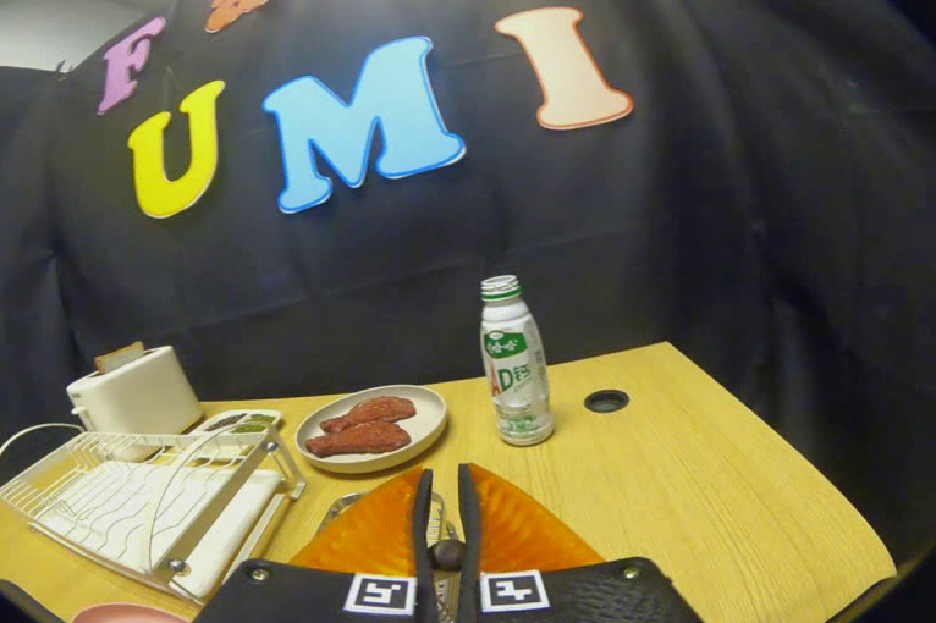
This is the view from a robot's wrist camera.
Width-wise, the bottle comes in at fifty-seven millimetres.
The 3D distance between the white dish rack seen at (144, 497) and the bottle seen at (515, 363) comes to four hundred eighty-eight millimetres.
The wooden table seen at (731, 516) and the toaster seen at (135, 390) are seven hundred fifty-three millimetres apart.
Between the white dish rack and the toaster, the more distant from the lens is the toaster.
